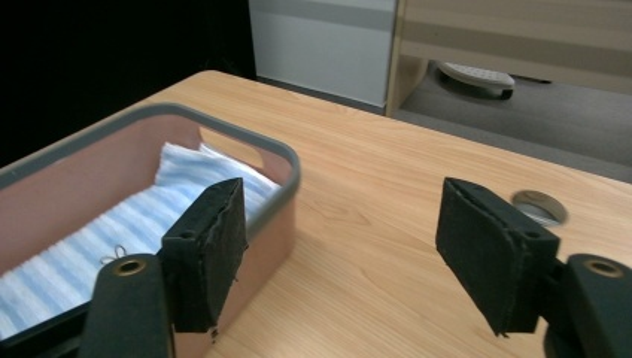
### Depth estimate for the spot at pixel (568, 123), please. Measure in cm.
145.9 cm

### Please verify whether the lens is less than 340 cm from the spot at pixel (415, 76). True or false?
true

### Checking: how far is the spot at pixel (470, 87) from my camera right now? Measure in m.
1.736 m

